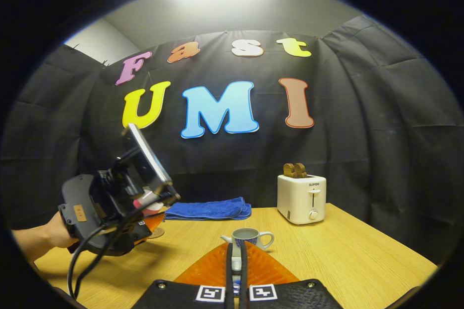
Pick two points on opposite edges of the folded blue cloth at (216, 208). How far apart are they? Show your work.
Real size ~ 34.2 cm
Edge pixels: (167, 209), (251, 208)
Size in pixels = sqrt((251 - 167)**2 + (209 - 208)**2) = 84 px
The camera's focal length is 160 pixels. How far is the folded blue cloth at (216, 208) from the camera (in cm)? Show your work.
Depth = focal length * real size / size in pixels = 160 * 34.2 / 84 = 65.1 cm
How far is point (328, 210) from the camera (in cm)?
55.6
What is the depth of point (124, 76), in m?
0.726
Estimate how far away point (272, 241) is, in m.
0.318
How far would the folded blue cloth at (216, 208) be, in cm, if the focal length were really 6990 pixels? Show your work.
Depth = focal length * real size / size in pixels = 6990 * 34.2 / 84 = 2845.9 cm
